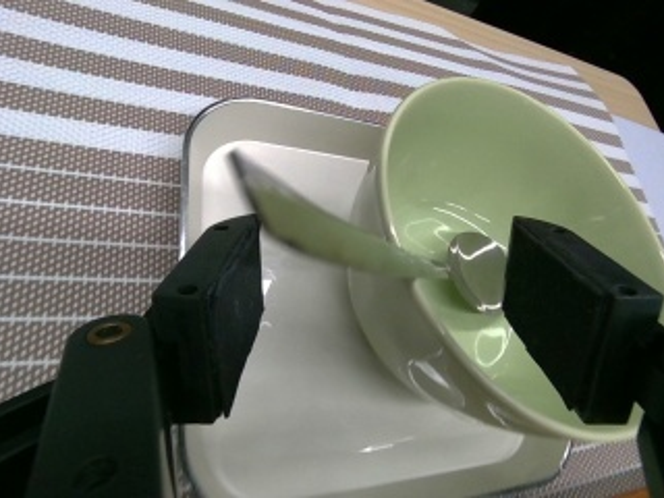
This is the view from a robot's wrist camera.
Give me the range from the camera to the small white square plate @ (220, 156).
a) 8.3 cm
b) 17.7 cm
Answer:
b
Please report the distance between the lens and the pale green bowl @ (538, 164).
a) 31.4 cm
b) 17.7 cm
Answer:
b
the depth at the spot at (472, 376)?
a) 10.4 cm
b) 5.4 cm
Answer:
a
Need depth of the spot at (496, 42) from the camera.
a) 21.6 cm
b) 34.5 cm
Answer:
b
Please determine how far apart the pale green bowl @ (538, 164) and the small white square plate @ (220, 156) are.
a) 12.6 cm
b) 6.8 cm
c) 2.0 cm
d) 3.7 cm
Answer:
a
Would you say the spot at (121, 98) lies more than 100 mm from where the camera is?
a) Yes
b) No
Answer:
a
